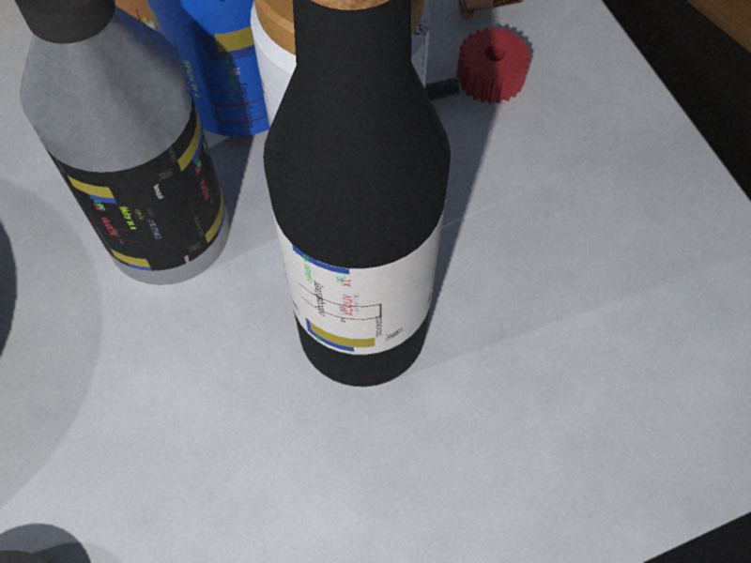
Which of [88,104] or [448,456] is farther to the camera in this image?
[448,456]

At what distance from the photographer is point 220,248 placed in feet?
1.31

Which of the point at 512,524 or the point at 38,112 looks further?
the point at 512,524

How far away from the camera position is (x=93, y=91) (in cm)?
28.5

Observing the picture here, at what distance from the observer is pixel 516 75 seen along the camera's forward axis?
1.417ft

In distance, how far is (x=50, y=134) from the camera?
0.974 feet

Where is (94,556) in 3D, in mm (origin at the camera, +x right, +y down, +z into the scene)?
(-116, 114, 339)

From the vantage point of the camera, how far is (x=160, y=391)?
0.37 meters

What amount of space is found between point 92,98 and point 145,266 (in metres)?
0.11

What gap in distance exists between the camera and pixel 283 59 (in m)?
0.29

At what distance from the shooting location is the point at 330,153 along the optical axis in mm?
230

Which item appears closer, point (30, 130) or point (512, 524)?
point (512, 524)

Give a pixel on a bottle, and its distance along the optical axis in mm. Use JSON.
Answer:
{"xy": [124, 136], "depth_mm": 296}

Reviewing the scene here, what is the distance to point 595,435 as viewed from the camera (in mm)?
362

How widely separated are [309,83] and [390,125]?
0.03 m

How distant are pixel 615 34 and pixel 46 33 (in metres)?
0.32

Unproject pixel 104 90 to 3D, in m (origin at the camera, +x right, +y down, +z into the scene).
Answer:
(-0.094, -0.067, 0.286)

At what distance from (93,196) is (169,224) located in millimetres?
35
